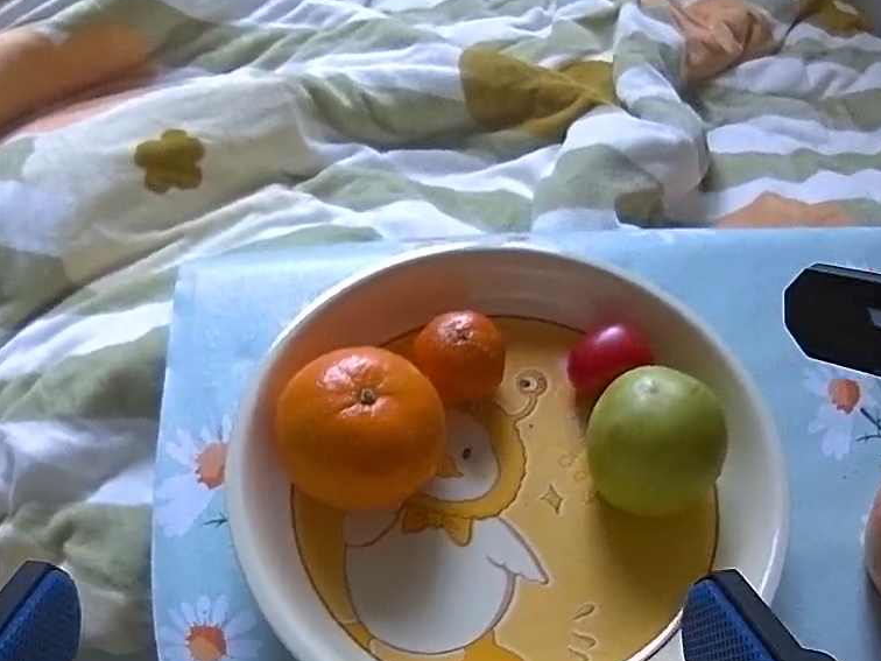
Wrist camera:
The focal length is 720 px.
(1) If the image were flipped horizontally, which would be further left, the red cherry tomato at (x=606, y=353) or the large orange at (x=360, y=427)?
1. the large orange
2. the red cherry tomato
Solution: 2
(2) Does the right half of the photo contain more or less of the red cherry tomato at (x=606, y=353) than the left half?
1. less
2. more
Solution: 2
